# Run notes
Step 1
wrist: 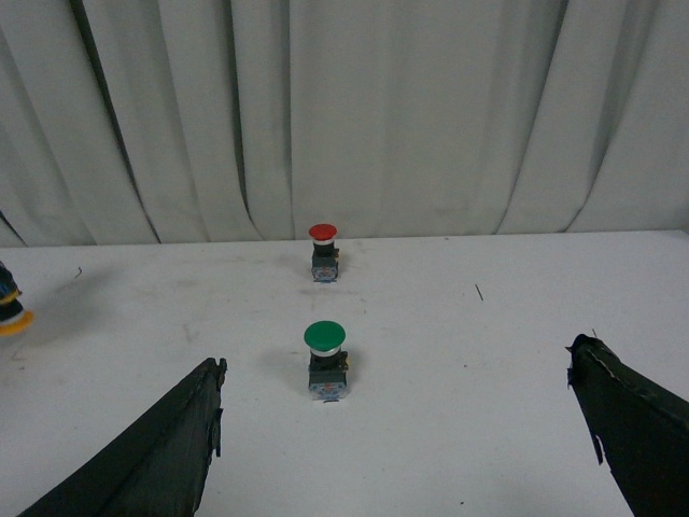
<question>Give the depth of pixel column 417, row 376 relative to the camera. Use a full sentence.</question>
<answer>Along the camera's viewing axis, pixel column 417, row 376 is 44.9 cm out.</answer>
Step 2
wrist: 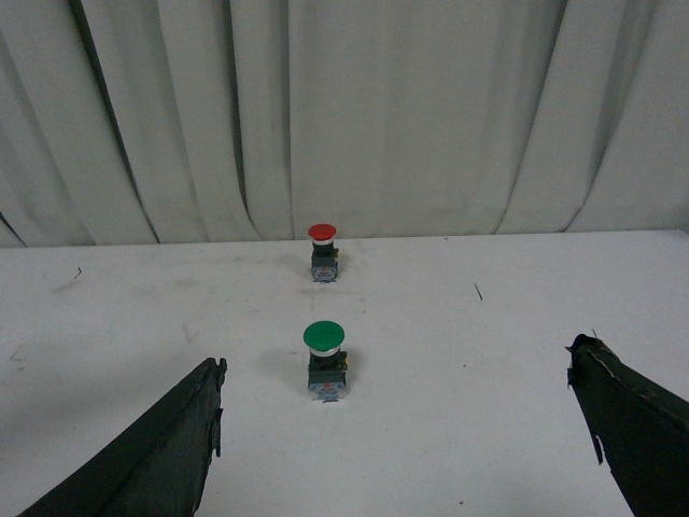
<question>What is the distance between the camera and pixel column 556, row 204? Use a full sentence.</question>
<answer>The range from the camera to pixel column 556, row 204 is 66.9 cm.</answer>
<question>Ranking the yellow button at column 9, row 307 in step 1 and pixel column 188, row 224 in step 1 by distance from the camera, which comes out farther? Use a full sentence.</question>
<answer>Comparing how far the yellow button at column 9, row 307 in step 1 and pixel column 188, row 224 in step 1 are from the camera, the farther is pixel column 188, row 224 in step 1.</answer>
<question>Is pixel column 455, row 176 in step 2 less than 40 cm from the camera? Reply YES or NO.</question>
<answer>NO</answer>
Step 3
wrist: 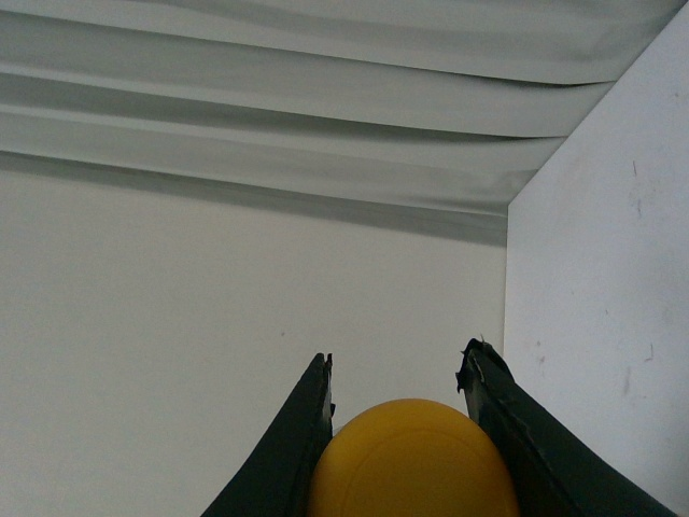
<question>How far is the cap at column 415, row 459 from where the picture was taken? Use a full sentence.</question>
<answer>From where the picture was taken, the cap at column 415, row 459 is about 6.9 cm away.</answer>
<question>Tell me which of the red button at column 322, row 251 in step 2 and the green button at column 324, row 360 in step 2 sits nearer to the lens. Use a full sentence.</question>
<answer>In the comparison between the red button at column 322, row 251 in step 2 and the green button at column 324, row 360 in step 2, the closer to the camera is the green button.</answer>
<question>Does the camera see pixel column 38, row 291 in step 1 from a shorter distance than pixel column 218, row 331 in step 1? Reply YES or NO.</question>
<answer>NO</answer>
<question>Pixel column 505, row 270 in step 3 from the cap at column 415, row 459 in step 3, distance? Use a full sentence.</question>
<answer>As the crow flies, pixel column 505, row 270 in step 3 to the cap at column 415, row 459 in step 3 is 82.4 cm.</answer>
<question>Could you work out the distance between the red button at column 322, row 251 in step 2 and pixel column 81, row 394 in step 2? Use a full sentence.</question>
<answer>The distance of the red button at column 322, row 251 in step 2 from pixel column 81, row 394 in step 2 is about 32.0 cm.</answer>
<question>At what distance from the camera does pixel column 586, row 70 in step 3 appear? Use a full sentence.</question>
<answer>The distance between the lens and pixel column 586, row 70 in step 3 is 51.2 cm.</answer>
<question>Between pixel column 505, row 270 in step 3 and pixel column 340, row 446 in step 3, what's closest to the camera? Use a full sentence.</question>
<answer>Of pixel column 505, row 270 in step 3 and pixel column 340, row 446 in step 3, the one in front from the camera's view is pixel column 340, row 446 in step 3.</answer>
